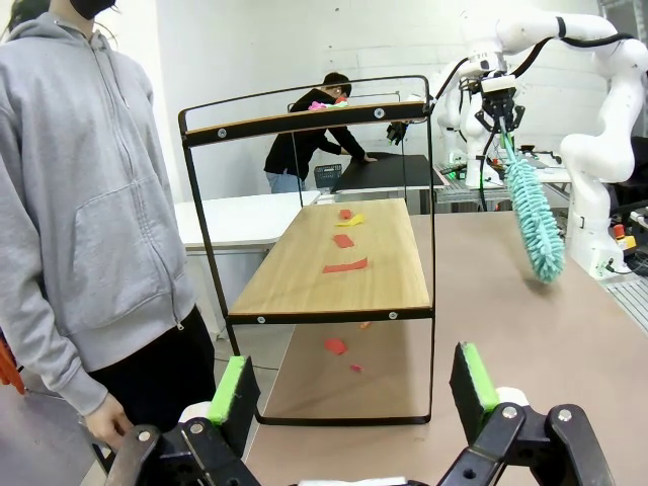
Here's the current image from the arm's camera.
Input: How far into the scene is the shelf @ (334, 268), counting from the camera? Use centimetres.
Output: 43
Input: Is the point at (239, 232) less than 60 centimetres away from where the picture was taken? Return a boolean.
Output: False
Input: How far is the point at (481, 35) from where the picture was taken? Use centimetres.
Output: 66
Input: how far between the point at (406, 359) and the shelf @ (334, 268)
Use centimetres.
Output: 18
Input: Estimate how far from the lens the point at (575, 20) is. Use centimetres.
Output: 57
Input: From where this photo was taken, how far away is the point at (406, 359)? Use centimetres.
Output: 50
